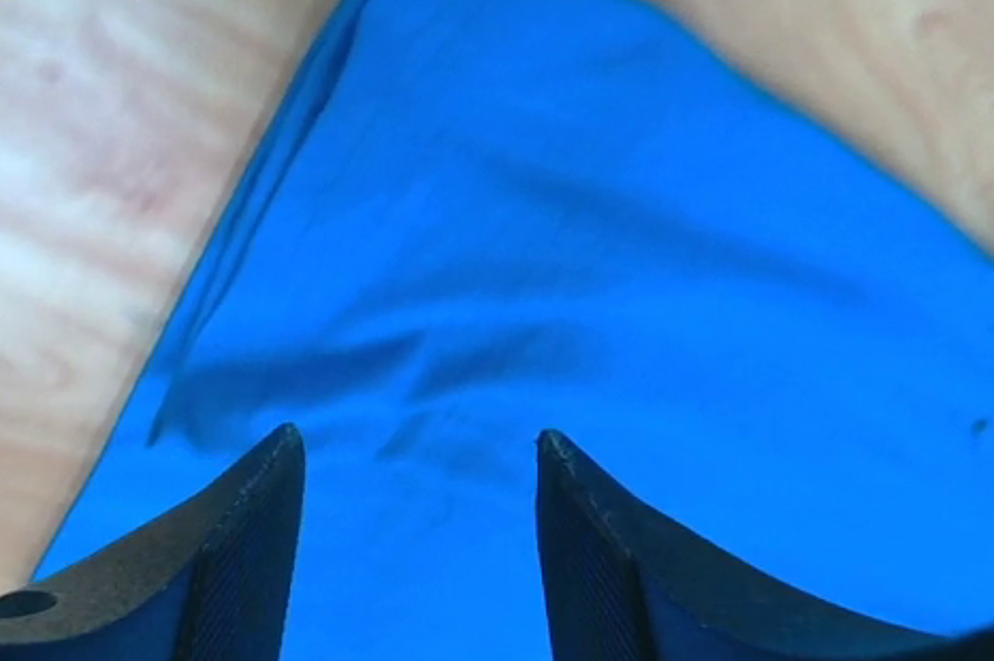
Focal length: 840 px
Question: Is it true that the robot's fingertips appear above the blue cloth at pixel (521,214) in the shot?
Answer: no

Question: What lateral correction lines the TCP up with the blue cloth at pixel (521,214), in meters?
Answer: 0.025 meters to the right

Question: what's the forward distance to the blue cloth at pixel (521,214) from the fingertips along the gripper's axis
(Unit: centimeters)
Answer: 7.6 centimeters

